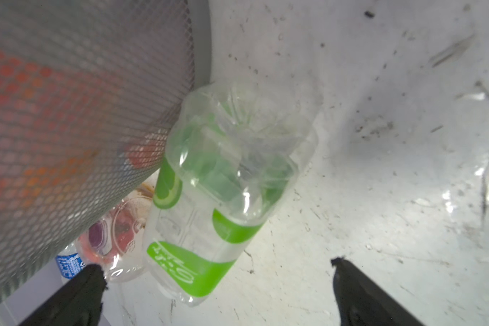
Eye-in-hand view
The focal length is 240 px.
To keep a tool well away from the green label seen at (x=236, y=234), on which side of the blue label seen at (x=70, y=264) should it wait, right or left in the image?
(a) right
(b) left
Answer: (b)
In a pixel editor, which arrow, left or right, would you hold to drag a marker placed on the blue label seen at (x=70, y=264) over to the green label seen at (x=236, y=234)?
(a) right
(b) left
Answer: (a)
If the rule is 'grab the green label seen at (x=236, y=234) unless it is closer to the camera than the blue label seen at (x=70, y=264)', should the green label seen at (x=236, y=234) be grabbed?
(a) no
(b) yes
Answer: (a)
